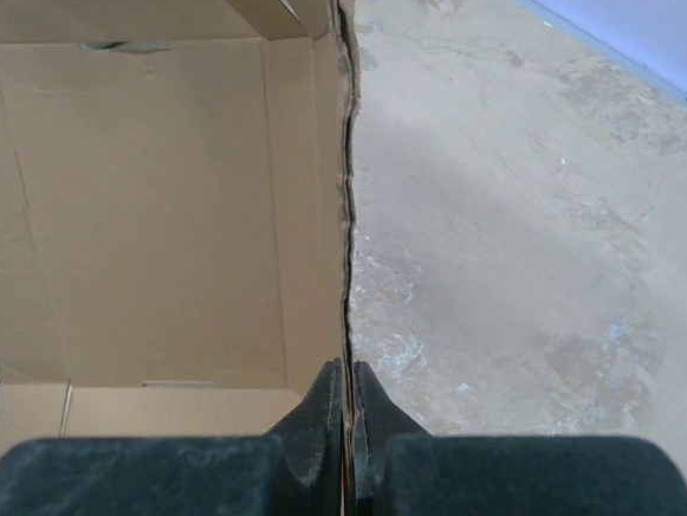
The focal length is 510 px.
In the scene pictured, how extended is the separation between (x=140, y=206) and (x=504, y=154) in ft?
1.12

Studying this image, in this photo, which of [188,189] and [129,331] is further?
[129,331]

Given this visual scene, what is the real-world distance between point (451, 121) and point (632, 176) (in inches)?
7.21

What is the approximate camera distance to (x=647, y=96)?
52.9cm

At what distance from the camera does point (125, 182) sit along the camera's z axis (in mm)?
346

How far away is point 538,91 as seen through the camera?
21.05 inches

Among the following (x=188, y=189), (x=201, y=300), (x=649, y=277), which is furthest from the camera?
(x=649, y=277)

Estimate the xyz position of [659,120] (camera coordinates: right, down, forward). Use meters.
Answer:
(0.323, -0.141, 0.516)

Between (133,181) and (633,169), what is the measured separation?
44.9 centimetres

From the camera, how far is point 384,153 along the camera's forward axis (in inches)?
20.00

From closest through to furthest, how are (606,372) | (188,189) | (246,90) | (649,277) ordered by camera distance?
(246,90)
(188,189)
(606,372)
(649,277)

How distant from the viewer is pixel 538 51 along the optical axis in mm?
558

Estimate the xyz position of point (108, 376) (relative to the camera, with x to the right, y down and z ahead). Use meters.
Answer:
(-0.182, 0.092, 0.399)

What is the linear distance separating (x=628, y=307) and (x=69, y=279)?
1.470ft

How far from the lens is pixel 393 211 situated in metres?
0.48

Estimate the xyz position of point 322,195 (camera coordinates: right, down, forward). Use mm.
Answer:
(-14, -42, 352)

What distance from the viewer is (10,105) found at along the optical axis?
33.0cm

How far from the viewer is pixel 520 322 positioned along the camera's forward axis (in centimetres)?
43.3

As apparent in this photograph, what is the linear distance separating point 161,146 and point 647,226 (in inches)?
16.63

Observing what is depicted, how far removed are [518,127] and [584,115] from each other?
72 millimetres

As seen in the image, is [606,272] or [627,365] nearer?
[627,365]

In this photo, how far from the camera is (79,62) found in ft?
1.05

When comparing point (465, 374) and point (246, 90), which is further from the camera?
point (465, 374)
